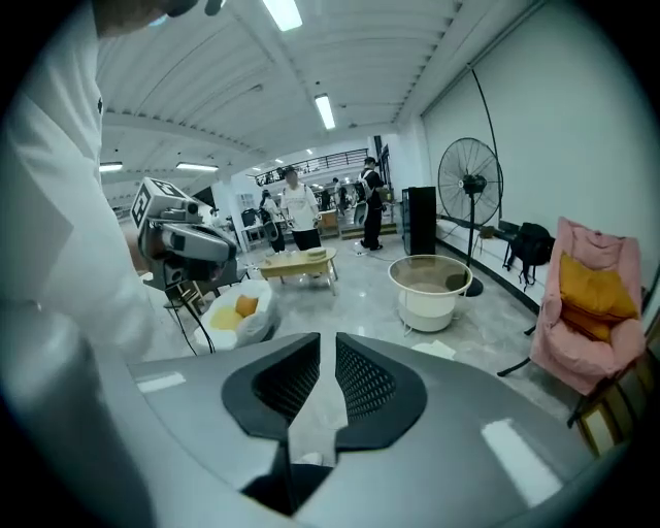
1. Checking: how far is point (x=350, y=244) from my camera right now (feet)?
12.1
2. Checking: how far is point (x=196, y=236) from my camera right now (feet)?
0.5
3. Checking: how far is point (x=413, y=144) from my camera right now (feet)?
9.0
4. Checking: how far is point (x=231, y=290) from my camera right now (feet)?
5.2
5. Checking: how far is point (x=231, y=328) from my camera right now (feet)?
3.9
